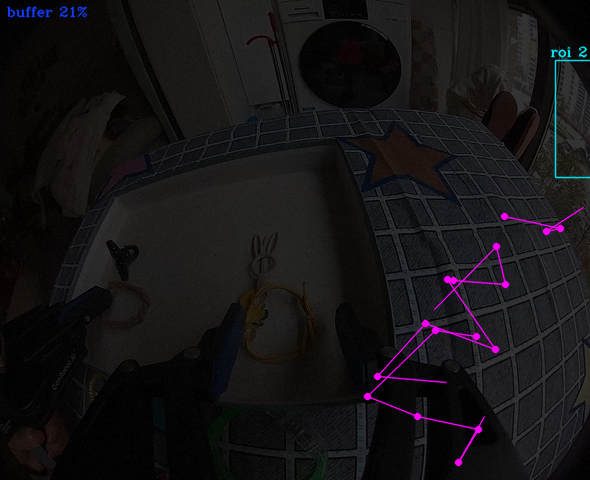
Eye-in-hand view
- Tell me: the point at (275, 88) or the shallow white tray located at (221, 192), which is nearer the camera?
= shallow white tray located at (221, 192)
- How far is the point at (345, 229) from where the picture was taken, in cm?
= 17.8
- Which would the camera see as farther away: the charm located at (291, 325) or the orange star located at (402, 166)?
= orange star
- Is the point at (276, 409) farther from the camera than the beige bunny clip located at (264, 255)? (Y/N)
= N
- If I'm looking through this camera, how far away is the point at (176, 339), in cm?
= 15.0
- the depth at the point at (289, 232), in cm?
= 18.7
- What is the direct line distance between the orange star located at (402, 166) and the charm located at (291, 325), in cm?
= 19.9
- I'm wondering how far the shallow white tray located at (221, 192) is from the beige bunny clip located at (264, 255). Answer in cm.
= 10.4
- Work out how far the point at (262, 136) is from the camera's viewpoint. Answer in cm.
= 29.2
